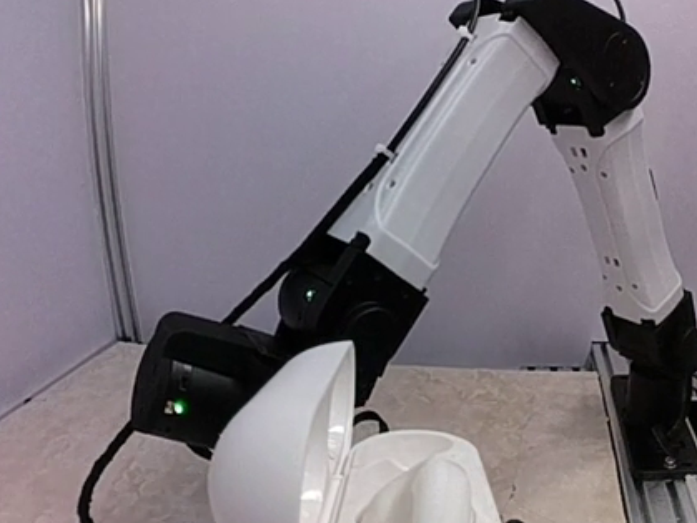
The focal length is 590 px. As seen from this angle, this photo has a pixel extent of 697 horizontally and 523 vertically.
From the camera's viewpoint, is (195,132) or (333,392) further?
(195,132)

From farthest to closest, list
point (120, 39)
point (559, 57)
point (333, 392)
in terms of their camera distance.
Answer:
point (120, 39) → point (559, 57) → point (333, 392)

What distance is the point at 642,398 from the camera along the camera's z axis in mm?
518

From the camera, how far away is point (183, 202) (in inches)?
34.37

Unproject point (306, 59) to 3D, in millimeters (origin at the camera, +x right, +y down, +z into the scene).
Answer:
(-59, -272, 764)

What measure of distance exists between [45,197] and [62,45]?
0.230 meters

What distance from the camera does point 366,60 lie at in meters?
0.742

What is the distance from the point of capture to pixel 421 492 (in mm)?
80

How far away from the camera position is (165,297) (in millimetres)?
928

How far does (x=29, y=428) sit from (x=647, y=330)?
2.249ft

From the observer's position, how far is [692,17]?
1.989 ft

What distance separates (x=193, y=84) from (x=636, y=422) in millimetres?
728

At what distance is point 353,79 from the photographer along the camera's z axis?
0.753 m

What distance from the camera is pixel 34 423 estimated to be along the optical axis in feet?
2.072

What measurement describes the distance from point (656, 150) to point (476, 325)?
33.8 centimetres

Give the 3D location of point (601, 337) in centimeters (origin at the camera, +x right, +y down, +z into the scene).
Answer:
(34.4, 10.5, 74.8)

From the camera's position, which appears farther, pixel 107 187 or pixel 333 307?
pixel 107 187

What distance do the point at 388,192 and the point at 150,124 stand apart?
0.640m

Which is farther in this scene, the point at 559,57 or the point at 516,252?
the point at 516,252

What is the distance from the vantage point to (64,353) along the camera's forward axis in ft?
2.686

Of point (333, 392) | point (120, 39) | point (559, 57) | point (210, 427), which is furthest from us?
point (120, 39)

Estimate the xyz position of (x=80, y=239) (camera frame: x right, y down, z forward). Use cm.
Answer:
(-42.1, -3.4, 85.9)

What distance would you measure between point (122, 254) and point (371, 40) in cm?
52.4
